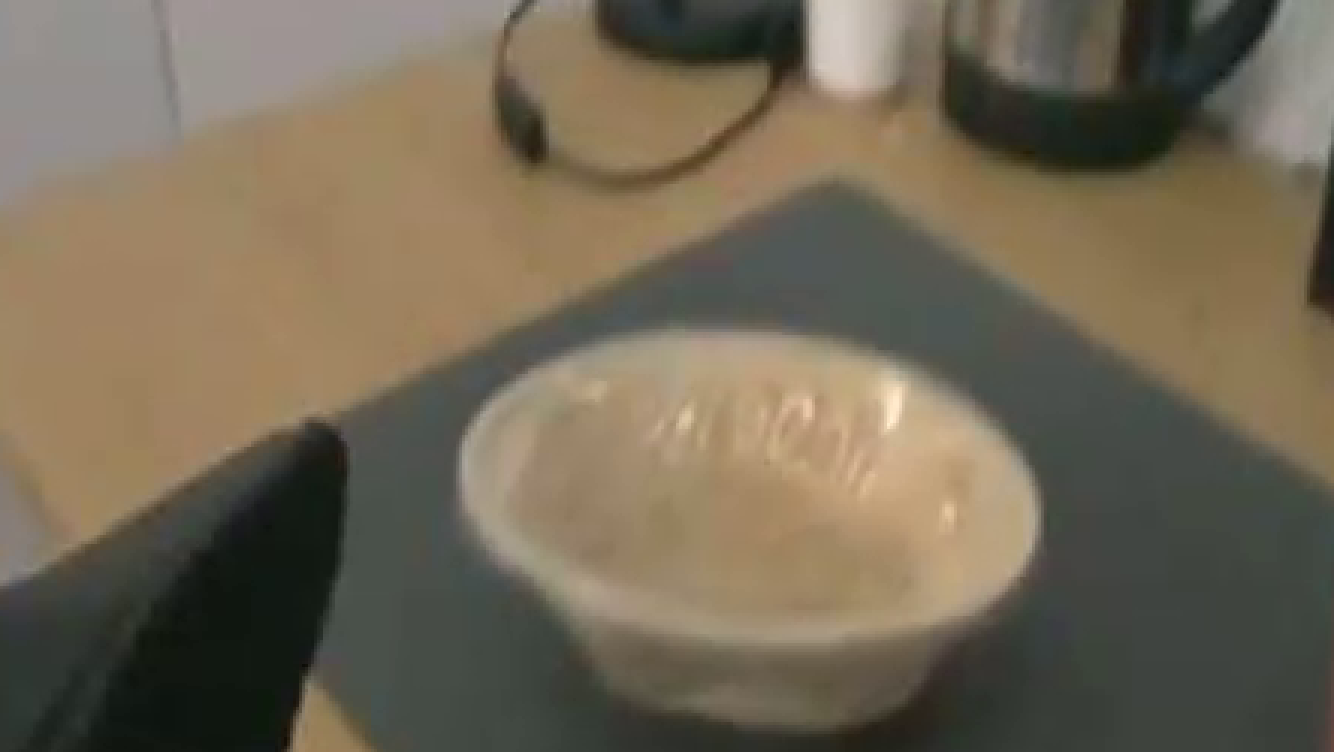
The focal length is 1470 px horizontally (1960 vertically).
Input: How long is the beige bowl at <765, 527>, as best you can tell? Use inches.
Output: Maybe 7.8in.
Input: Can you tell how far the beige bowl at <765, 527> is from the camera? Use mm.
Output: Its depth is about 579mm.
